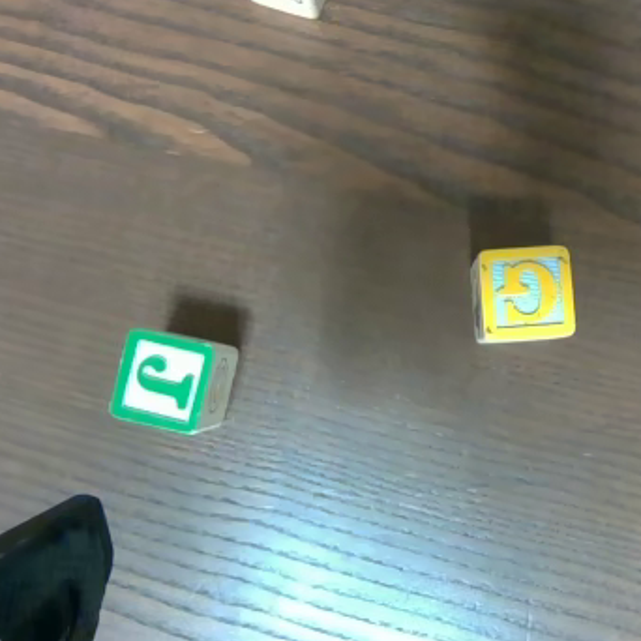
- A hand reaching in from which edge of the photo is less likely to knock the yellow-faced cube seen at (x=521, y=285), left or right?
= left
- If something were placed exactly halfway between the green-faced block seen at (x=177, y=370) and the yellow-faced cube seen at (x=521, y=285), would it appear to the left of the green-faced block seen at (x=177, y=370)?
= no
